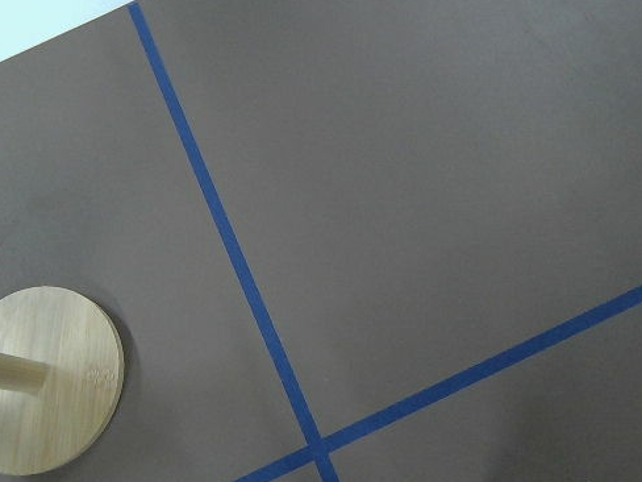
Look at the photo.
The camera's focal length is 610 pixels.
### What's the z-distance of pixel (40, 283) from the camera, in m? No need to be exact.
0.46 meters.

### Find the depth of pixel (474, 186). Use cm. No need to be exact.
45 centimeters.

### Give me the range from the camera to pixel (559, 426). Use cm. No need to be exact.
39 centimeters.

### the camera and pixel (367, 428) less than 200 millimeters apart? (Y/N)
N.

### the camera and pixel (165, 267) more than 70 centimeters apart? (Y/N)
N.

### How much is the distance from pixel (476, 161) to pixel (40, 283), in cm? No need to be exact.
34 centimeters.

